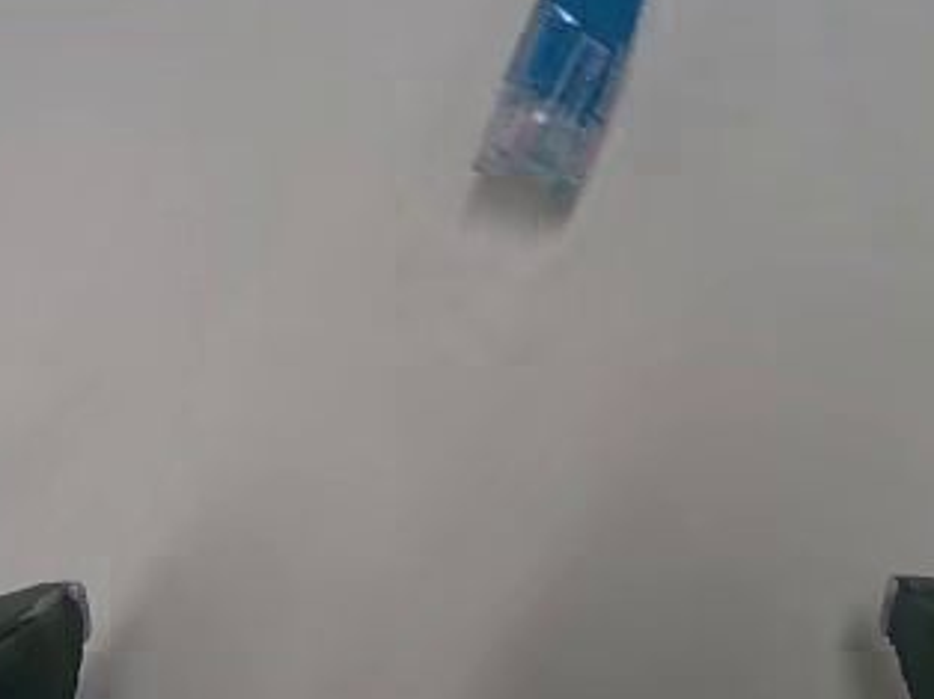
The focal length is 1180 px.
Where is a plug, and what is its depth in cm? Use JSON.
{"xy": [569, 63], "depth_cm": 13.2}
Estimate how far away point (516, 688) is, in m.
0.116
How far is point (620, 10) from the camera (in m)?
0.136
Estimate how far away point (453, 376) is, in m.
0.133
